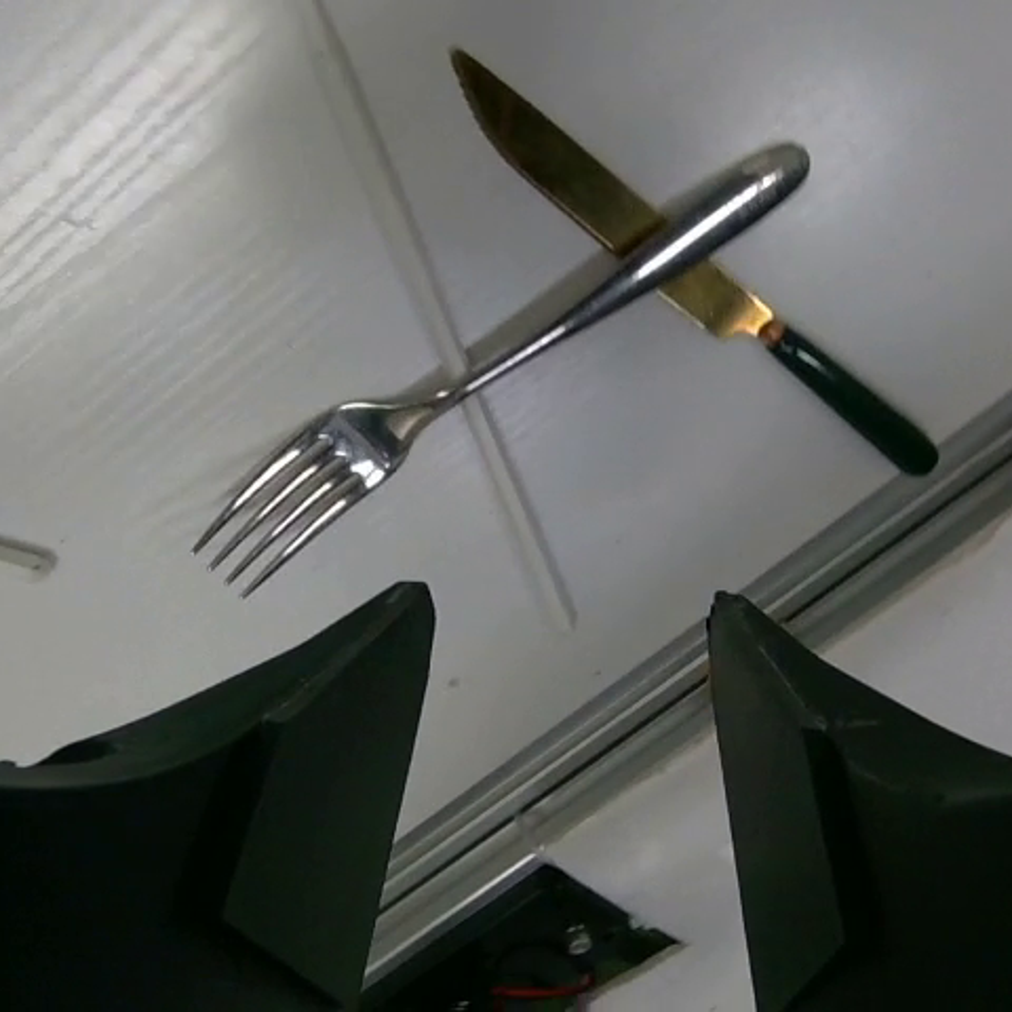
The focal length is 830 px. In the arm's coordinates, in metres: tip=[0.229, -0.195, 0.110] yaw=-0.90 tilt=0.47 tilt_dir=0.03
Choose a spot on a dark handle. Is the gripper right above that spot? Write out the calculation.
Dark handle: pixel (859, 405)
Spot straight below the gripper: (476, 403)
Error right in the picture ~ 0.119 m
Error up in the picture ~ -0.009 m
Picture right, in the arm's axes = (cos(yaw), sin(yaw)) = (cos(-0.90), sin(-0.90)) = (0.622, -0.783)
Picture up, in the arm's axes = (-sin(yaw), cos(yaw)) = (0.783, 0.622)
Move = error right * picture right + error up * picture up = 0.119 * (0.622, -0.783) + (-0.009) * (0.783, 0.622) = (0.067, -0.099) m
New position = tip + move = (0.229, -0.195) + (0.067, -0.099) = (0.296, -0.294) m
Length of the move = sqrt(0.067**2 + (-0.099)**2) = 0.120 m
Lined up (within 0.02 m)? 0.120 >= 0.02, so no
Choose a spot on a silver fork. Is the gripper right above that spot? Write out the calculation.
Silver fork: pixel (348, 452)
Spot straight below the gripper: (476, 403)
Error right in the picture ~ -0.036 m
Error up in the picture ~ -0.010 m
Picture right, in the arm's axes = (cos(yaw), sin(yaw)) = (cos(-0.90), sin(-0.90)) = (0.622, -0.783)
Picture up, in the arm's axes = (-sin(yaw), cos(yaw)) = (0.783, 0.622)
Move = error right * picture right + error up * picture up = -0.036 * (0.622, -0.783) + (-0.010) * (0.783, 0.622) = (-0.030, 0.022) m
New position = tip + move = (0.229, -0.195) + (-0.030, 0.022) = (0.199, -0.173) m
Length of the move = sqrt((-0.030)**2 + 0.022**2) = 0.037 m
Lined up (within 0.02 m)? 0.037 >= 0.02, so no
